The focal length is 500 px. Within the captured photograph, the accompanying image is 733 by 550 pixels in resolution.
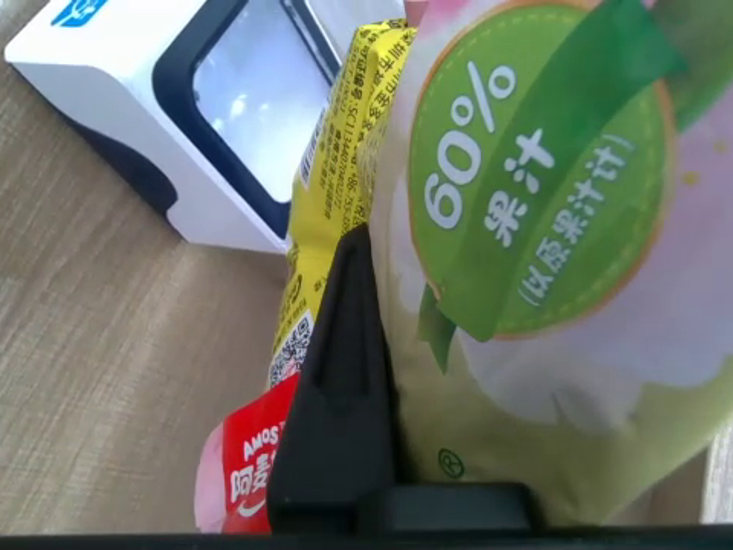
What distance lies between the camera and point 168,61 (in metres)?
0.166

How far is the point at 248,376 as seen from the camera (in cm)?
36.2

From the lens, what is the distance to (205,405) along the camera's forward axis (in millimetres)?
328

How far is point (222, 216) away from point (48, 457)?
14.6 centimetres

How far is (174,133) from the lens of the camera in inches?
6.91

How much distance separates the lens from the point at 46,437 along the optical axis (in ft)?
0.757

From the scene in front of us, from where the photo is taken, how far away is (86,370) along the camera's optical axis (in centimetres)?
24.2

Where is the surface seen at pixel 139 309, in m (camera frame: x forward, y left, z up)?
(0.264, 0.123, -0.018)

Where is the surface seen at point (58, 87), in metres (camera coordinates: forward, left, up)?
(0.173, 0.111, 0.068)

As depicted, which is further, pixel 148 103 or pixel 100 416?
pixel 100 416

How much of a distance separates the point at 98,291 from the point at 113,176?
2.22 inches

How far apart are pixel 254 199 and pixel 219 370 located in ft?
0.529

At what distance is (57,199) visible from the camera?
20.8 cm

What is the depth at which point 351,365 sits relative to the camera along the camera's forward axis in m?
0.080

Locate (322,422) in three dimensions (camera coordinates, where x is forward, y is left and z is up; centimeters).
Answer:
(7.4, 0.6, -2.2)

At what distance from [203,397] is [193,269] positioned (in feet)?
0.297

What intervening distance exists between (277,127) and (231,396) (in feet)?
0.672

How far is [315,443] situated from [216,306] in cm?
26.1

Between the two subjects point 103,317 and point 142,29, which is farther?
point 103,317

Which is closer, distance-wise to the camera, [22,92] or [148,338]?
[22,92]

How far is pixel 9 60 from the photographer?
17.2 centimetres
